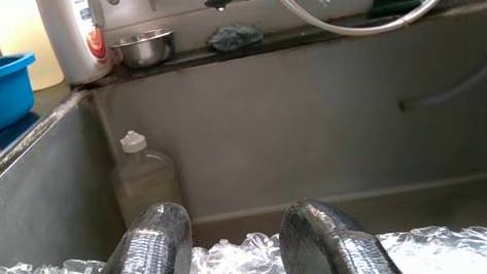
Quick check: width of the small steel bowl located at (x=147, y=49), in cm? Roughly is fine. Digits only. 4
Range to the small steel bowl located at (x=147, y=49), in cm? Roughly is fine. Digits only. 50
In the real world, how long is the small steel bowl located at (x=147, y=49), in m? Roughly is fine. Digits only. 0.07
